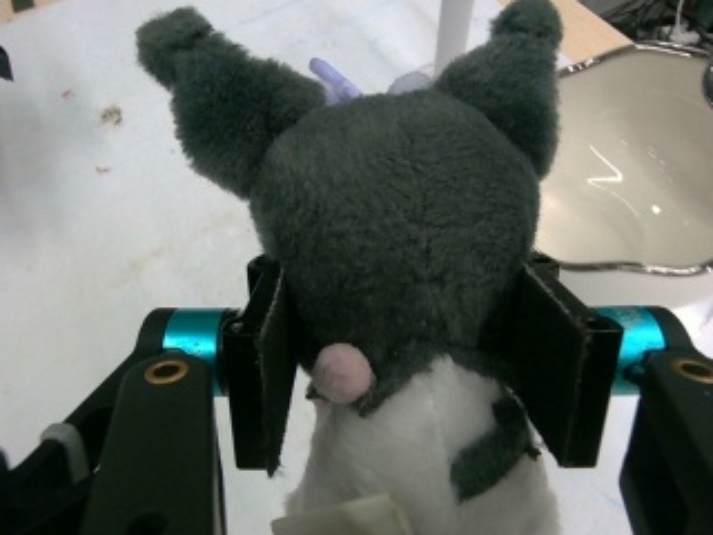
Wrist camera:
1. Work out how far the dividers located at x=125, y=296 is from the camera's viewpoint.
No dividers in view, so I can't say.
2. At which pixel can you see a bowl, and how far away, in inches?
x=656, y=168, 10.9 inches
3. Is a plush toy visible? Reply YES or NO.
YES
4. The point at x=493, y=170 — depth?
approx. 3.3 inches
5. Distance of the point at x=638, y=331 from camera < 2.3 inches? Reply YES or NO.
NO
